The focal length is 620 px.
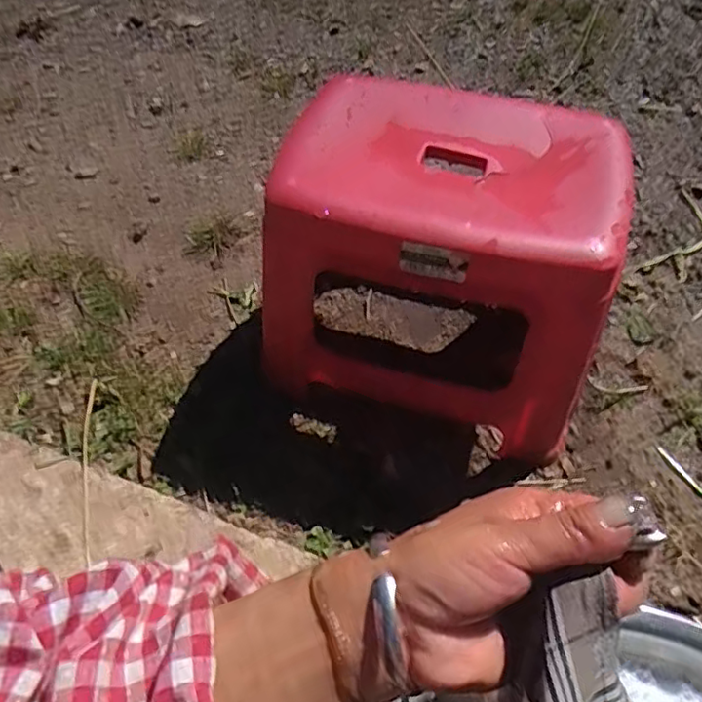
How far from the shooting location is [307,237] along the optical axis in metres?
0.516

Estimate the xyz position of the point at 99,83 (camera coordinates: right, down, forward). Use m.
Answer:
(-0.498, -0.531, 1.224)

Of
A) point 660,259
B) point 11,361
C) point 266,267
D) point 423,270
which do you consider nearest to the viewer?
point 423,270

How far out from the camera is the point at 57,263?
0.848m

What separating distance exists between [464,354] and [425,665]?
1.828ft

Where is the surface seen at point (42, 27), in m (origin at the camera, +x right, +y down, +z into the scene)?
(-0.666, -0.698, 1.332)

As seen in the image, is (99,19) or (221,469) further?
(99,19)

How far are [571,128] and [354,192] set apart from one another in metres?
0.220

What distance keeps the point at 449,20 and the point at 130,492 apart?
44.22 inches

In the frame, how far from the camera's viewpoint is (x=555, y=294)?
0.489 metres

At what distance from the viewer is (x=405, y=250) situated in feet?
1.606

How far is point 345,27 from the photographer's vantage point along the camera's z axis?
124.8 cm

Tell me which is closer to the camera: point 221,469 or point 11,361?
point 221,469

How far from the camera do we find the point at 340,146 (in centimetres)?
53.8

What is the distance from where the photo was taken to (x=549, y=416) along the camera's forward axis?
0.605 metres

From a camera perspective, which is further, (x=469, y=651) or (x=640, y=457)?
(x=640, y=457)

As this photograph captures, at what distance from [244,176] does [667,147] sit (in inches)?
26.70

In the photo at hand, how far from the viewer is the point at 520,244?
476mm

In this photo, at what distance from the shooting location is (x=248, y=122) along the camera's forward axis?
1.053 m

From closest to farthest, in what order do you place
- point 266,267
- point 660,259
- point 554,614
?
point 554,614 → point 266,267 → point 660,259

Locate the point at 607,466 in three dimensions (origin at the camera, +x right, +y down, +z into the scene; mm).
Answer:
(280, 126, 673)

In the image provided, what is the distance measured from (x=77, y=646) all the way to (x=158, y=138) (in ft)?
3.232

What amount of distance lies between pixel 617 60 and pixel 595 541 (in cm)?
117.6
